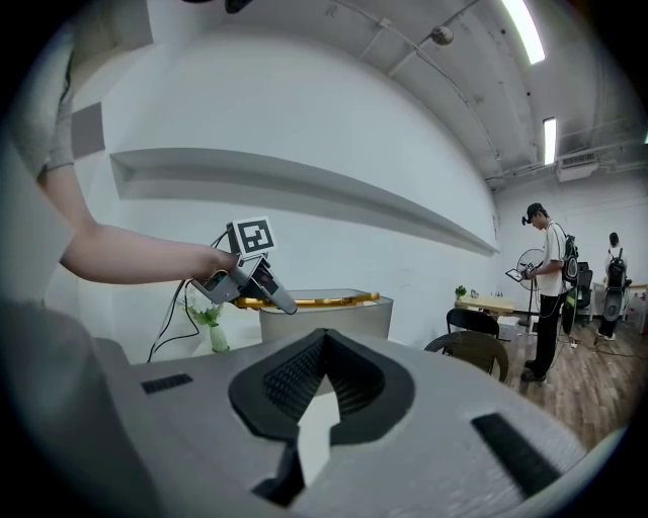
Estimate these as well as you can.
Is the camera closer to the spot at (x=246, y=232) than to the spot at (x=410, y=200)?
yep

farther from camera: the spot at (x=244, y=133) than the spot at (x=406, y=125)?
nope

Now find how far the spot at (x=406, y=285) is from the spot at (x=244, y=133). Round it.
approximately 123 centimetres

Compute the norm of the vector from the spot at (x=246, y=232) to the spot at (x=392, y=329). Round it.
approximately 105 centimetres

Is the spot at (x=406, y=285) in front of the spot at (x=257, y=158), as seen from the camera?
nope

I'd like the distance from the camera to the spot at (x=392, y=329). Round it.
approximately 92 centimetres

